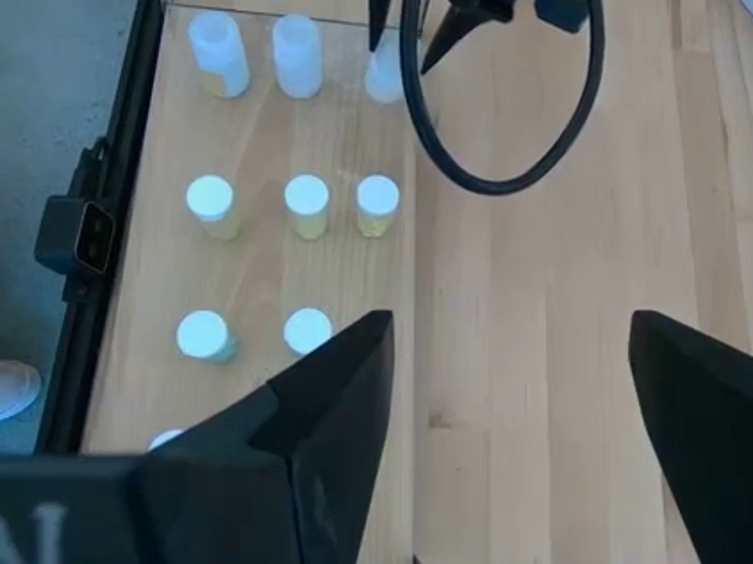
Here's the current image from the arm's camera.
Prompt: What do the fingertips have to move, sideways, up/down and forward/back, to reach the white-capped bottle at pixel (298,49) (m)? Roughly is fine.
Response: Left by 0.11 m / up by 0.04 m / forward by 0.32 m.

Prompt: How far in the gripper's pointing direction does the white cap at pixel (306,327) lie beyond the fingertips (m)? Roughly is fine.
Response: Roughly 0.20 m.

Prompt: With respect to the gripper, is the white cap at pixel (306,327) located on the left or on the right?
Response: Left.

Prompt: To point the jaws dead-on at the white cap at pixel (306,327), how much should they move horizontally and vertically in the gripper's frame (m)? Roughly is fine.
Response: Left by 0.09 m / down by 0.11 m.

